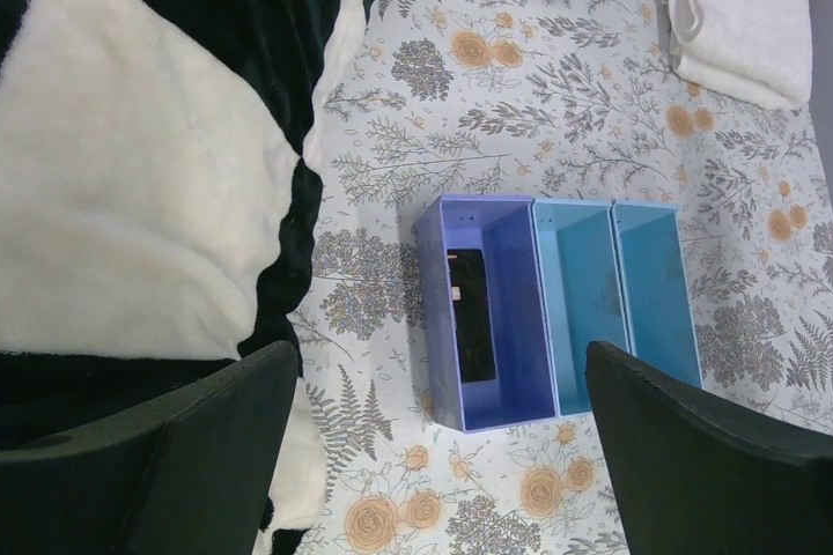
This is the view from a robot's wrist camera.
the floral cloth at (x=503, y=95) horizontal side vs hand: right
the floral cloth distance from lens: 49 cm
